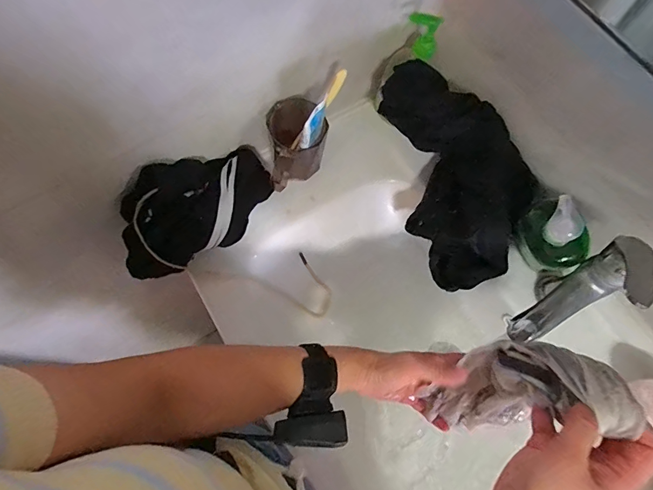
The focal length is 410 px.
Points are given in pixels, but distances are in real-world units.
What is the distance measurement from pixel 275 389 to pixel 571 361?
252 millimetres

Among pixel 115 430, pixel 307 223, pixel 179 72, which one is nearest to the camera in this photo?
pixel 115 430

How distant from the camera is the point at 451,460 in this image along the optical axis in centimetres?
57.5

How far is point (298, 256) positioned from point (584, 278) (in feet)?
1.220

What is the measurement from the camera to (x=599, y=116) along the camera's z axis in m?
0.446

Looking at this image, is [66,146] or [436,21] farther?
[436,21]

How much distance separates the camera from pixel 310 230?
620 mm

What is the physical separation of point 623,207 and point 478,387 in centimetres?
24.9

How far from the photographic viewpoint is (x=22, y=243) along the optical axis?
49.2cm

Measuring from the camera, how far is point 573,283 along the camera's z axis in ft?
1.448

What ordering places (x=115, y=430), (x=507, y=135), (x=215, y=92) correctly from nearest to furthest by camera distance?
(x=115, y=430) → (x=215, y=92) → (x=507, y=135)

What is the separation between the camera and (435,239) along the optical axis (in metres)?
0.557

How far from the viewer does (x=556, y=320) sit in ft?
1.388

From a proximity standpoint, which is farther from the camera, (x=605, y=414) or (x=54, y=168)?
(x=54, y=168)

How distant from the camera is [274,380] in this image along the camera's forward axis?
374mm

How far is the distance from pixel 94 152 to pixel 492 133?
1.558 feet

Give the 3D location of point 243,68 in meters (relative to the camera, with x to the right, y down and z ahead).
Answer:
(-0.093, -0.198, 0.455)

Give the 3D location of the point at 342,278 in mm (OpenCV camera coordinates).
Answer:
(25, 54, 654)

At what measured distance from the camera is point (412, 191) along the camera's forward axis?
0.634 m

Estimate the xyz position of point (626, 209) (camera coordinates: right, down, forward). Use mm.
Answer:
(322, -38, 435)

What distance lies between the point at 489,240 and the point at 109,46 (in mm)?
465

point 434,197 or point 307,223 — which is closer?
point 434,197

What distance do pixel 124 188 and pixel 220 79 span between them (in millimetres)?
187
